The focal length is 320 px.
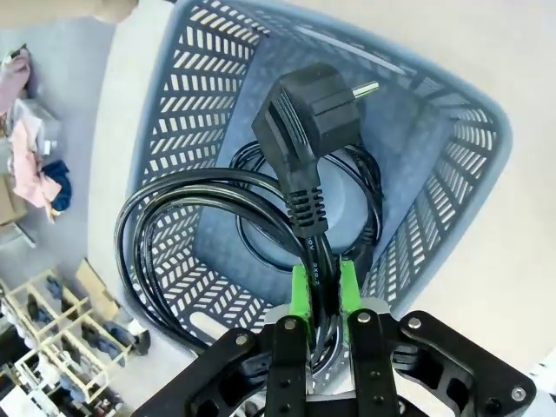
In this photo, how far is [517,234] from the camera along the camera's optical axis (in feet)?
0.828

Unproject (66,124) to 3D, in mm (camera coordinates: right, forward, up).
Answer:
(-1449, 1757, 606)

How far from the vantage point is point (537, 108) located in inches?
8.20

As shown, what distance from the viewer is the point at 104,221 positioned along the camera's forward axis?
1902 mm

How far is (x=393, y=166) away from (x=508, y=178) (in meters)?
0.118

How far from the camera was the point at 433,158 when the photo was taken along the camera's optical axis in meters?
0.259

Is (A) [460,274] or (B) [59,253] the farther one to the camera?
(B) [59,253]

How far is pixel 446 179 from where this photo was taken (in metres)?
0.210

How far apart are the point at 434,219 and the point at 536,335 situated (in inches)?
10.37

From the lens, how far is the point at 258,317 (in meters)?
0.355

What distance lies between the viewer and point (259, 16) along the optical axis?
0.198 metres

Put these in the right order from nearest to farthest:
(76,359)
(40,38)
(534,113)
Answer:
(534,113), (40,38), (76,359)

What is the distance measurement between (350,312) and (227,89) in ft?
0.792

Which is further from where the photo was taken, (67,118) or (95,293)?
(95,293)

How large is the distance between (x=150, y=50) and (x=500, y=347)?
67.08 inches

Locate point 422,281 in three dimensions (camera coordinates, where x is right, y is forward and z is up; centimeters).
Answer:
(8.8, 17.6, -4.1)

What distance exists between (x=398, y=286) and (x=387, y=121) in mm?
147

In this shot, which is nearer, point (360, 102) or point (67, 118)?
point (360, 102)

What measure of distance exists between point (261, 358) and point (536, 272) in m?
0.323

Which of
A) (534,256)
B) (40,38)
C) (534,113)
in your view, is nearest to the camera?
(534,113)

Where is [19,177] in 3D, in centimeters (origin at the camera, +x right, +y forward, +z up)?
(-187.3, 172.2, 25.8)

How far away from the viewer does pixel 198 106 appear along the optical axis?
0.849ft

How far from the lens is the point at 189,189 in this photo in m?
0.156
